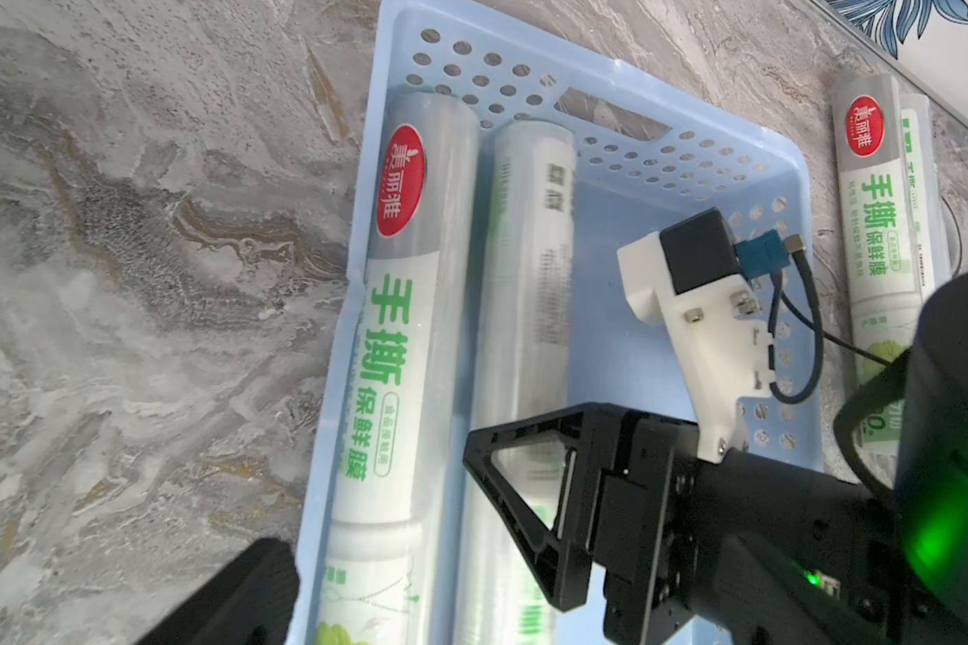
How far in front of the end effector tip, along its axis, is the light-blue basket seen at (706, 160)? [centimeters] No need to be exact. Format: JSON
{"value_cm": 22}
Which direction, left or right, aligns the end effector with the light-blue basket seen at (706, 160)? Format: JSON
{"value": "right"}
